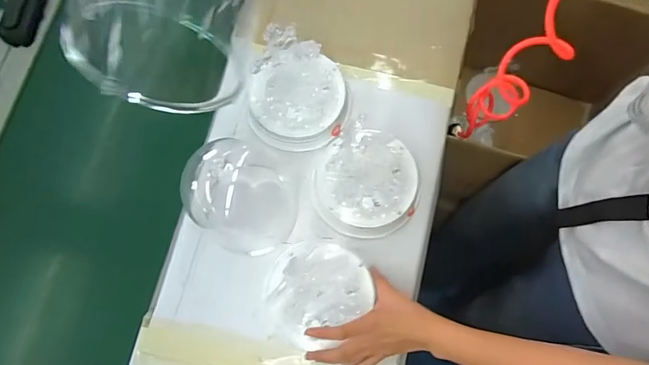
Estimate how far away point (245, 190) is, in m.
0.486
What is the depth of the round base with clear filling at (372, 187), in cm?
58.6
